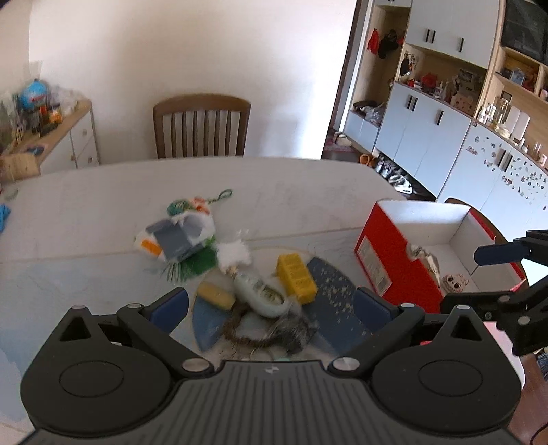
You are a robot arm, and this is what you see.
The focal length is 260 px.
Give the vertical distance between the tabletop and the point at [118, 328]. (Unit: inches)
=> 8.2
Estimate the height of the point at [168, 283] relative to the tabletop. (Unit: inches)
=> 0.0
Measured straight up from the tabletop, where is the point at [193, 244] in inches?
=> 1.5
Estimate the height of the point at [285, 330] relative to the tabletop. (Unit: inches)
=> 1.3
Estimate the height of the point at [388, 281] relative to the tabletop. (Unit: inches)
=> 1.6
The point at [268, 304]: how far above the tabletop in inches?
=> 1.1
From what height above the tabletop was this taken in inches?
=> 11.6
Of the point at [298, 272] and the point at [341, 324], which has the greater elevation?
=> point at [298, 272]
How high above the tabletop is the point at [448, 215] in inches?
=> 3.4
